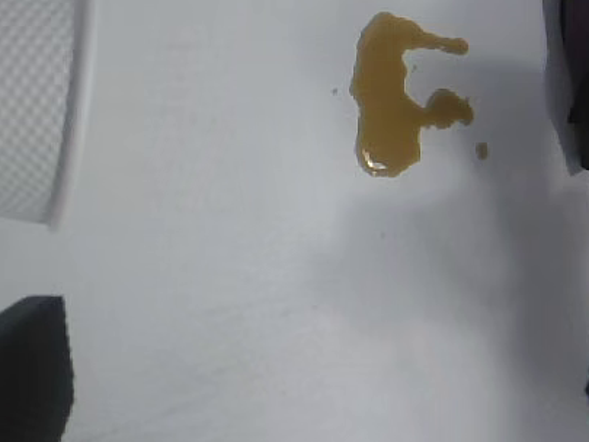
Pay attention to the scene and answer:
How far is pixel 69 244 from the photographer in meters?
0.32

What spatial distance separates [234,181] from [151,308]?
6.9cm

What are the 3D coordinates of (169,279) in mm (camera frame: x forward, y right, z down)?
(335, -54, 25)

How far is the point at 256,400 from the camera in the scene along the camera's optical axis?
0.36m

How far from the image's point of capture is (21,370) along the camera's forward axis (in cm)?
10.9

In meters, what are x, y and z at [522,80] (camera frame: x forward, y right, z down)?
(0.380, 0.118, -0.073)

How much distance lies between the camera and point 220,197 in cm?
34.8

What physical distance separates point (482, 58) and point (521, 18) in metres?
0.03

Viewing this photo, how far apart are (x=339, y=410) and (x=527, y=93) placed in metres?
0.19

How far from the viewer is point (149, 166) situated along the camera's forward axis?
33.1cm

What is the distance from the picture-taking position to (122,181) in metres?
0.33

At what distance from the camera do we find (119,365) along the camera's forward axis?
32.5 cm

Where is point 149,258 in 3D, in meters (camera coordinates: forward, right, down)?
(0.331, -0.062, 0.016)

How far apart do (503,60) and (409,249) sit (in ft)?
0.36

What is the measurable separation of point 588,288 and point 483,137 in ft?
0.37

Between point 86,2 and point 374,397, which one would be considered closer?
point 86,2

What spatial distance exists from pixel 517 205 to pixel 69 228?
0.23 m

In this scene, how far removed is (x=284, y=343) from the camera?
36.5 centimetres

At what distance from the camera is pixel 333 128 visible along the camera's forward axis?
14.65 inches

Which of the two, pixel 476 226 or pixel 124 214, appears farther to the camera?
pixel 476 226

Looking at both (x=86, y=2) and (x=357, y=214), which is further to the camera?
(x=357, y=214)
